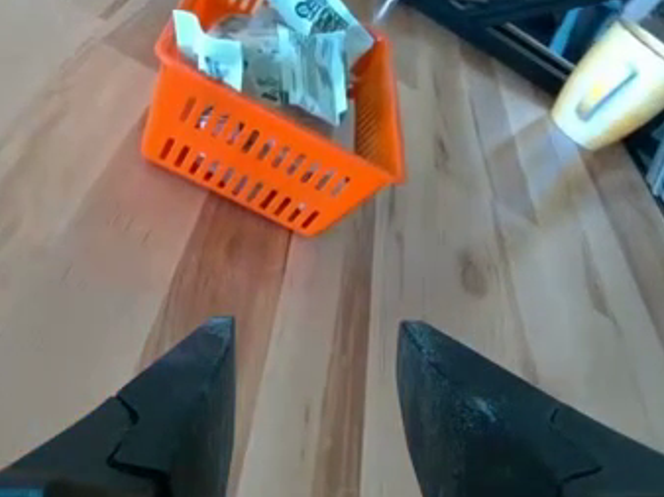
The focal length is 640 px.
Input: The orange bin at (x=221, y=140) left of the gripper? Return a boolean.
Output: true
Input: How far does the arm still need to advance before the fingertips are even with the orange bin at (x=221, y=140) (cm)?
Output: 16.4 cm
